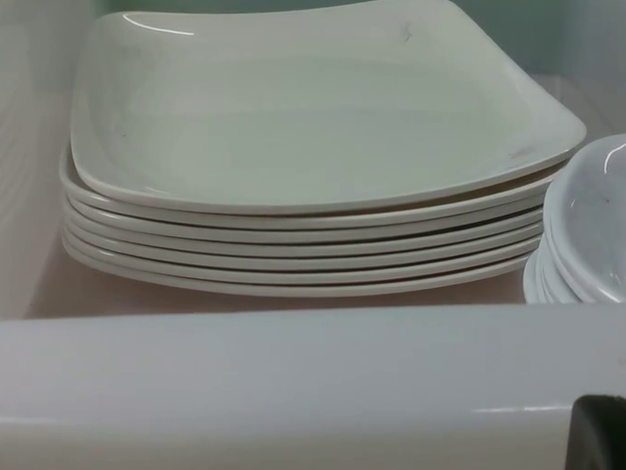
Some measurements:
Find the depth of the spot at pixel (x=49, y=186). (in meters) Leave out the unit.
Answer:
0.423
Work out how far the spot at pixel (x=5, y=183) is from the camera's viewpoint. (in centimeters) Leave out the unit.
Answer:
37.0
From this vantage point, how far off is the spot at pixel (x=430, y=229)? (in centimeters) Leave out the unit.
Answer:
34.1
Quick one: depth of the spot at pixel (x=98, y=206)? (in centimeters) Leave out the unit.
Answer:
34.7
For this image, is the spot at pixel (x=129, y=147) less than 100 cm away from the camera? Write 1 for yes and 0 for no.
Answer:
1
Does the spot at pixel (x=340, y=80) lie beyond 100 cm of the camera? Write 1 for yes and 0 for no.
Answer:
0
